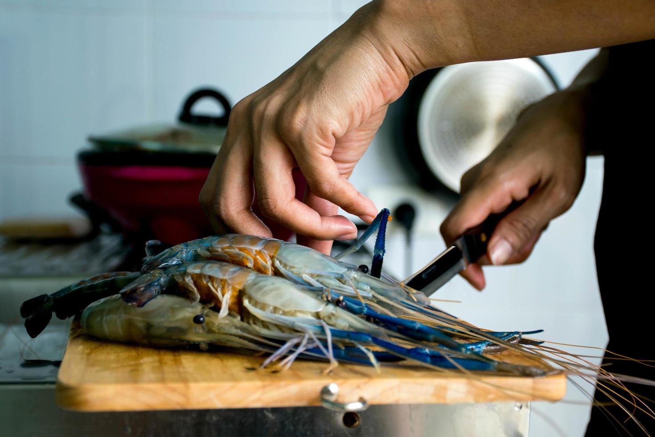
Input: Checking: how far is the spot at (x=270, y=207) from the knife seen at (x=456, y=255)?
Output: 171 mm
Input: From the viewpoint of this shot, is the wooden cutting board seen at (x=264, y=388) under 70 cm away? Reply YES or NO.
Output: YES
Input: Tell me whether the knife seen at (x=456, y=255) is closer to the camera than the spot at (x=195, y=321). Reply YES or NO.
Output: NO
